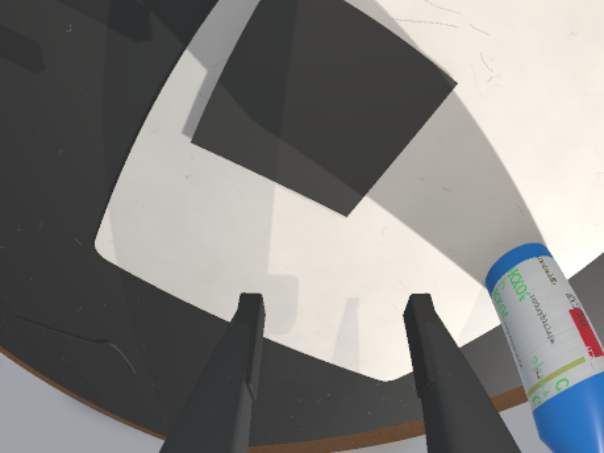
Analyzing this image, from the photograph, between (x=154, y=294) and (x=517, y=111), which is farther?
(x=154, y=294)

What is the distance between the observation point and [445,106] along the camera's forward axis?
6.10 inches

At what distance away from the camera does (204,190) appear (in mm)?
192

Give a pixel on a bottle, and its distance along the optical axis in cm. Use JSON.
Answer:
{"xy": [559, 364], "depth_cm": 14.6}

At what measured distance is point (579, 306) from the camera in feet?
0.550

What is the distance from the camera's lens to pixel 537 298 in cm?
18.3

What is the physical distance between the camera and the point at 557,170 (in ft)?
0.570

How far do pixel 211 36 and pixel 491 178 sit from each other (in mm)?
178

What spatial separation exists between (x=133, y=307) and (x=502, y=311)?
31.4 cm

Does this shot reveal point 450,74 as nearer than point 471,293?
Yes

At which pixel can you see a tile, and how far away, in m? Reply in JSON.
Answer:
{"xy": [319, 96], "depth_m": 0.152}

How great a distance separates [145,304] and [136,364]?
0.150 m

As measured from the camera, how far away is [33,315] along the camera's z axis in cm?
30.5

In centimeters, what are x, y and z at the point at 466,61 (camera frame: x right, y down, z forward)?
(8.2, -8.4, 13.8)

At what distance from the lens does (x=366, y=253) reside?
224mm

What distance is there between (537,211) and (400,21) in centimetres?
16.3

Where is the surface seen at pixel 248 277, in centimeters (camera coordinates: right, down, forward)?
(-4.0, 3.7, 24.1)

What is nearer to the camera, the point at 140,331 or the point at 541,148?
the point at 541,148

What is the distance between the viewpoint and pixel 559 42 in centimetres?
12.2
